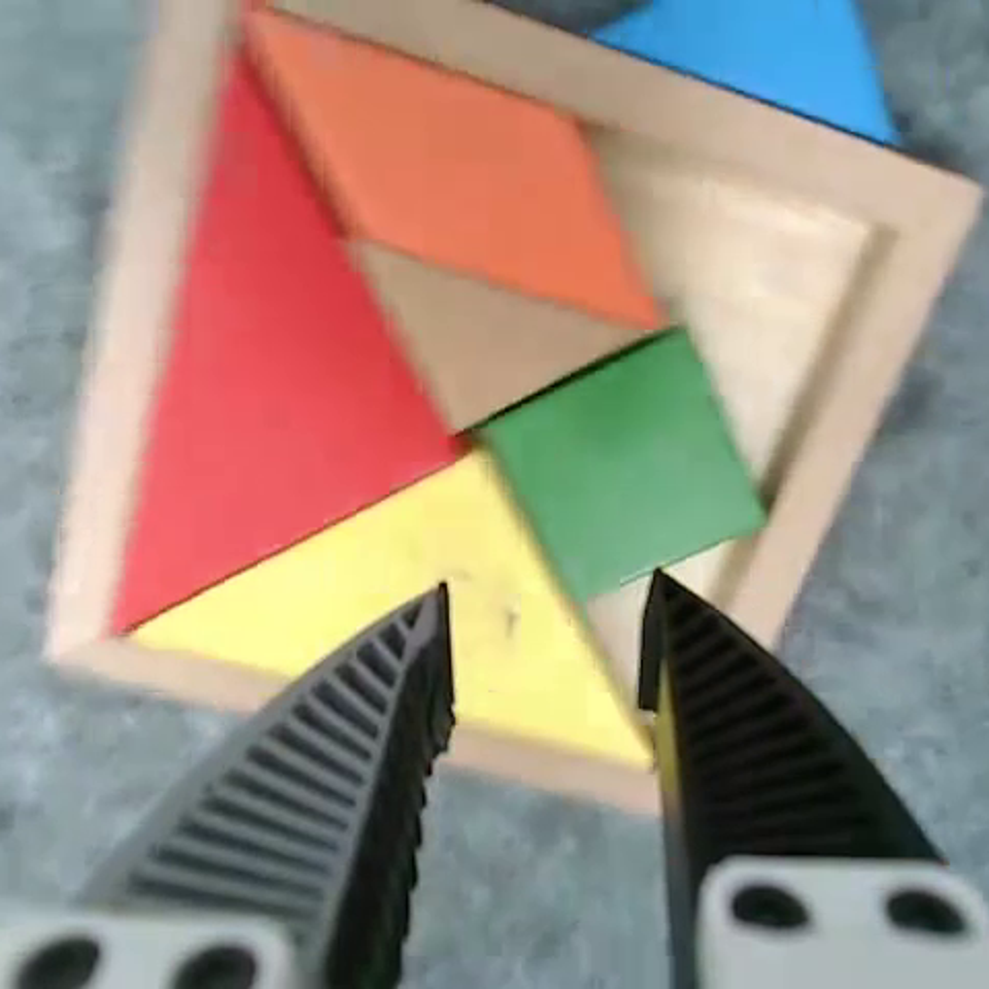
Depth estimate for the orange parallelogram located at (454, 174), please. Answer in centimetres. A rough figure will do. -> 13
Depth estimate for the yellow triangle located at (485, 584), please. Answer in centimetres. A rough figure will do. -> 15
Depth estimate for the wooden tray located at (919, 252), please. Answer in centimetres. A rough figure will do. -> 13
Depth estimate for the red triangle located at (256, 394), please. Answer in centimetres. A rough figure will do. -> 14
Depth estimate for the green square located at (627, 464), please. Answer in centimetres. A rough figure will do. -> 14
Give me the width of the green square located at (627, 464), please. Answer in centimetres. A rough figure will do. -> 3
